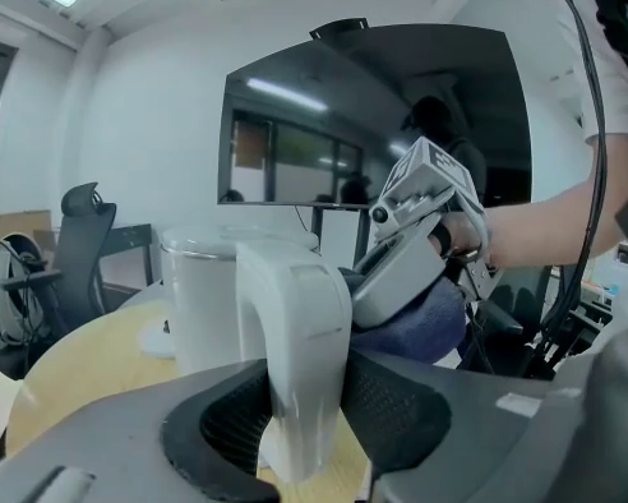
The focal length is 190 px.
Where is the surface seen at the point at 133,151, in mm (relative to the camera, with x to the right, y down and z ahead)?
(-1265, -730, 941)

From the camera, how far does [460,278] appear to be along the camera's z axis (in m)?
0.136

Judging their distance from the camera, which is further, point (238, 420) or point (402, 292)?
point (402, 292)

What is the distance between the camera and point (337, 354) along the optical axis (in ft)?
0.273

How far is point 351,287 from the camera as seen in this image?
0.121 m

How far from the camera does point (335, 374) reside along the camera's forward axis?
85 millimetres

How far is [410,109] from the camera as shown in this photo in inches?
19.12

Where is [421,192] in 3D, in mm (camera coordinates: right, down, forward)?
(94, -51, 153)

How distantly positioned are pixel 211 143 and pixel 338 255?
1.030 metres

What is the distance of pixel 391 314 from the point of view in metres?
0.109

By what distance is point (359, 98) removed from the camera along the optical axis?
53.9 cm

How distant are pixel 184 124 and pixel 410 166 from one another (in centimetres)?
140.9

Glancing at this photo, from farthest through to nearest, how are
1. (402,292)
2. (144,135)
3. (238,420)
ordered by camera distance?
(144,135)
(402,292)
(238,420)

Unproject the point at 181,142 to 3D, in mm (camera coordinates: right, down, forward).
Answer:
(-826, -706, 966)

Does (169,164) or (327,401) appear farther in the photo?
(169,164)

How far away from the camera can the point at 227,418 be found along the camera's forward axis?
5.7cm

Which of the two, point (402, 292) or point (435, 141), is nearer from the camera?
point (402, 292)

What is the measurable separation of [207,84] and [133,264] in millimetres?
1362

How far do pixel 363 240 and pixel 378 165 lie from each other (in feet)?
0.953

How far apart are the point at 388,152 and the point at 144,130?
154.3cm

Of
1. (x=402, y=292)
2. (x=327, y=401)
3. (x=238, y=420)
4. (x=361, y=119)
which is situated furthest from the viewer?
(x=361, y=119)

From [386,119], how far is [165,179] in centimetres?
129.1

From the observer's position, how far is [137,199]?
101.7 centimetres
